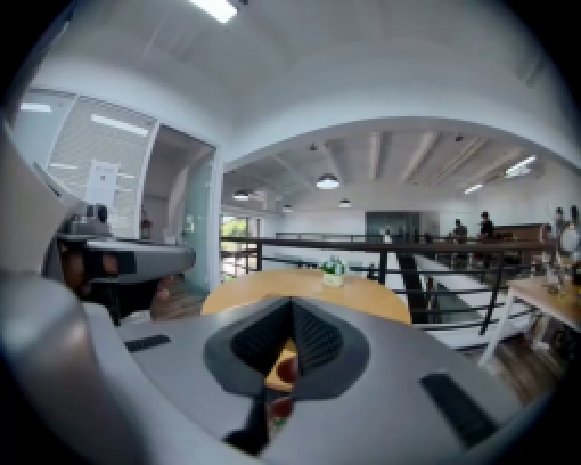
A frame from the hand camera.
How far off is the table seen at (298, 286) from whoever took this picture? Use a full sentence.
Measured from the camera, the table seen at (298, 286) is 74 cm away.

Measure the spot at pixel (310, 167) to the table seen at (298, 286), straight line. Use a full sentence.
The distance of the spot at pixel (310, 167) from the table seen at (298, 286) is about 455 cm.

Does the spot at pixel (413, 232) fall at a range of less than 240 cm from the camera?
No

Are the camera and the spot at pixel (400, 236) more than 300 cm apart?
Yes

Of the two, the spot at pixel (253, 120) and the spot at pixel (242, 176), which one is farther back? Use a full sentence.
Checking the spot at pixel (253, 120) against the spot at pixel (242, 176), the farther from the camera turns out to be the spot at pixel (242, 176).

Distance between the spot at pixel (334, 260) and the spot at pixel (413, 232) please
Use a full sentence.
The straight-line distance between the spot at pixel (334, 260) and the spot at pixel (413, 232) is 561 cm.

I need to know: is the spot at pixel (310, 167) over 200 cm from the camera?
Yes

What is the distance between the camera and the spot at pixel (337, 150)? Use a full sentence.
The distance between the camera and the spot at pixel (337, 150) comes out to 346 cm.

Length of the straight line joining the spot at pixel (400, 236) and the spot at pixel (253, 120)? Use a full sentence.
The distance of the spot at pixel (400, 236) from the spot at pixel (253, 120) is about 584 cm.

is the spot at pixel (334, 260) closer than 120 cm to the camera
Yes

